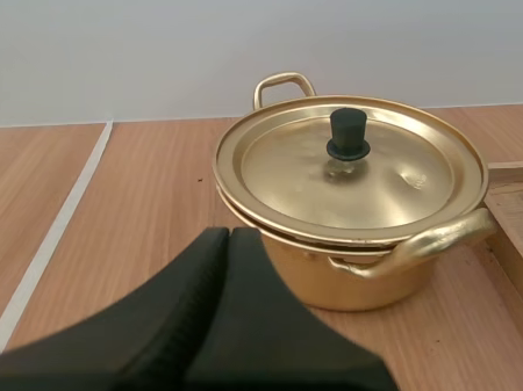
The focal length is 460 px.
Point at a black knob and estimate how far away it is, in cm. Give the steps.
Location: (348, 135)
Opposite edges: (348, 108), (348, 160)
Apparent span = 160 - 108 = 52 px
Physical span ~ 3.2 cm
Distance from the camera = focal length * physical span / apparent span = 460 * 3.2 / 52 = 28.3 cm
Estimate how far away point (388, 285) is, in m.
0.253
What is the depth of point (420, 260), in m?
0.206
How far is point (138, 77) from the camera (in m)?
0.472
